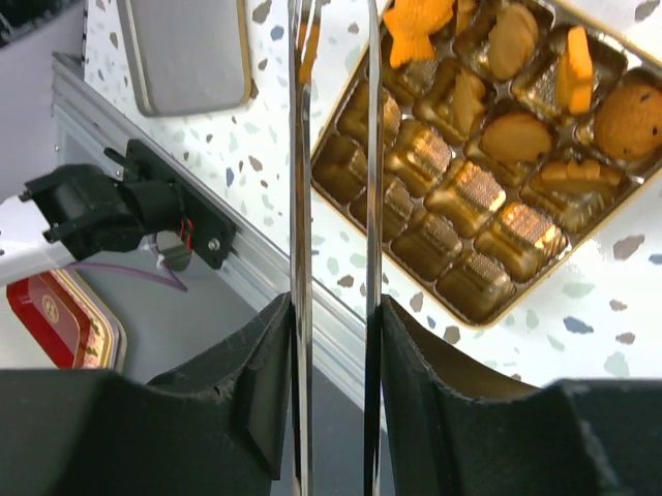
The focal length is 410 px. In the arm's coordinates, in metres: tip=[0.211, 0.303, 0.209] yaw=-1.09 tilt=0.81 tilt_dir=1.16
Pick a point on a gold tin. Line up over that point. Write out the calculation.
Gold tin: at (483, 217)
Where the gripper would land: (476, 220)
Gap right in the picture ~ 0.005 m
Gap up in the picture ~ 0.003 m
Picture right, in the arm's axes = (cos(yaw), sin(yaw)) = (cos(-1.09), sin(-1.09)) = (0.462, -0.887)
Picture up, in the arm's axes = (-sin(yaw), cos(yaw)) = (0.887, 0.462)
Move = gap right * picture right + gap up * picture up = 0.005 * (0.462, -0.887) + 0.003 * (0.887, 0.462) = (0.005, -0.003) m
Target = tip + move = (0.211, 0.303) + (0.005, -0.003) = (0.216, 0.300) m
Length of the move = sqrt(0.005**2 + (-0.003)**2) = 0.006 m
Already lined up (within 0.02 m)? 0.006 < 0.02, so yes
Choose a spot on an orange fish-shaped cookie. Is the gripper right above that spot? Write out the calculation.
Orange fish-shaped cookie: at (415, 20)
Where the gripper would land: (476, 220)
Gap right in the picture ~ -0.039 m
Gap up in the picture ~ 0.130 m
Picture right, in the arm's axes = (cos(yaw), sin(yaw)) = (cos(-1.09), sin(-1.09)) = (0.462, -0.887)
Picture up, in the arm's axes = (-sin(yaw), cos(yaw)) = (0.887, 0.462)
Move = gap right * picture right + gap up * picture up = -0.039 * (0.462, -0.887) + 0.130 * (0.887, 0.462) = (0.097, 0.095) m
Target = tip + move = (0.211, 0.303) + (0.097, 0.095) = (0.308, 0.398) m
Length of the move = sqrt(0.097**2 + 0.095**2) = 0.136 m
Lined up (within 0.02 m)? 0.136 >= 0.02, so no
